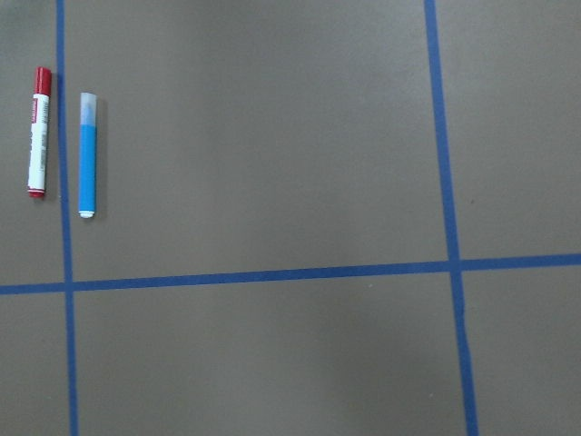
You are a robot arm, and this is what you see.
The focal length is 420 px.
Not the pixel distance, the real one: how far is the spot at (191,232) from the spot at (409,65)? (in centimetres) Reply in plain English.
About 26.9 centimetres.
camera to the spot at (409,65) distance pls
(in centimetres) Reply in plain English.
It's about 39.8 centimetres away.
camera to the spot at (296,61) distance pls
(in centimetres) Reply in plain English.
42.0 centimetres or so.
How far apart are the spot at (113,382) and the spot at (501,380) in real space, point to point? (in centimetres) Reply in plain English.
Straight line: 37.3 centimetres.
Give the depth of the spot at (113,382) relative to the camera. (in centimetres) Reply in plain English.
Estimated at 43.2 centimetres.
I need to know which is nearer the camera, the spot at (501,380) or the spot at (195,165). Reply in plain English.
That's the spot at (501,380).
Say the depth of the spot at (127,59). (in centimetres) Reply in plain English.
It's about 45.6 centimetres away.
